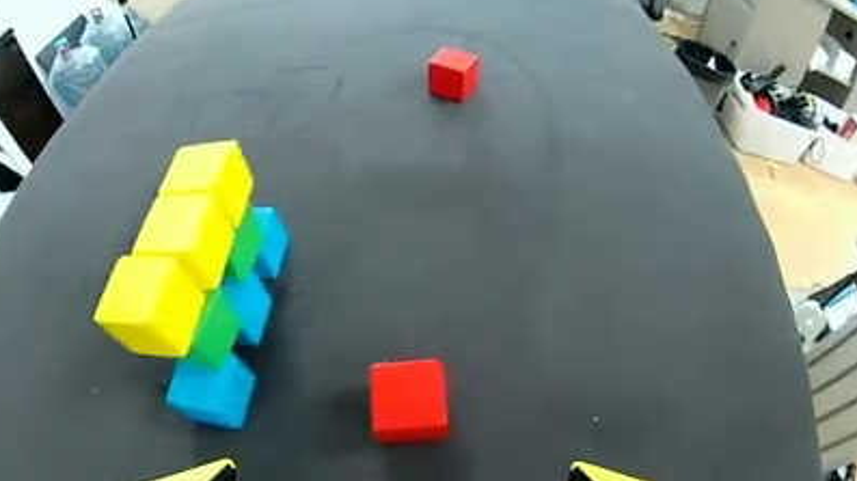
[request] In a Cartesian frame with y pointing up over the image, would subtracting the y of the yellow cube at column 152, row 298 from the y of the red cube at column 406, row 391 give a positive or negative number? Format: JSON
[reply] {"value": "negative"}
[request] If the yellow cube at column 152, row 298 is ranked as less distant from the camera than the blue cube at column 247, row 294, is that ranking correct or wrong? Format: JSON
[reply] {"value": "correct"}
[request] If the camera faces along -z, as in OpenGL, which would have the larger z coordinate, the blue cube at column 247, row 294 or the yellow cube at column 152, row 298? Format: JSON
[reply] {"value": "the yellow cube"}
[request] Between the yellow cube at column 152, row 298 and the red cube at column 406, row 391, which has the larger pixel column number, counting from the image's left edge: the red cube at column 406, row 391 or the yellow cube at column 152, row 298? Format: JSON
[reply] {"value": "the red cube"}
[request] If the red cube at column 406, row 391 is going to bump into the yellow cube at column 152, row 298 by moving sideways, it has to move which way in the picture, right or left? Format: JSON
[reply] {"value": "left"}
